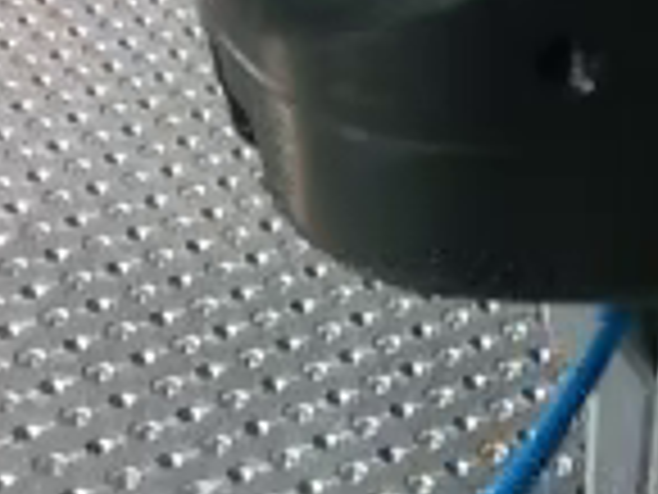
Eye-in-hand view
**Which is farther away in this picture, the surface at x=283, y=355 or the surface at x=197, y=133? Tell me briefly.**
Probably the surface at x=197, y=133.

**Say the depth of the surface at x=242, y=283. (Unit: cm) Tell me briefly.**
About 46.7 cm.

**how far away is the surface at x=152, y=287 from the camera in this shot
(Unit: cm) Tell me briefly.**
46.2 cm, roughly.

**what is distance of the surface at x=88, y=364 to the camera
(Unit: cm) Tell me briefly.**
It's about 42.9 cm away.

**Estimate the distance between the camera and the surface at x=220, y=247. (Unit: cm) Tell me briefly.**
Roughly 48.2 cm.

**Estimate, in the real 3D scene, the distance from the surface at x=242, y=283 to the surface at x=505, y=446. (Unit: cm) Tell me briefly.**
Straight line: 10.8 cm.

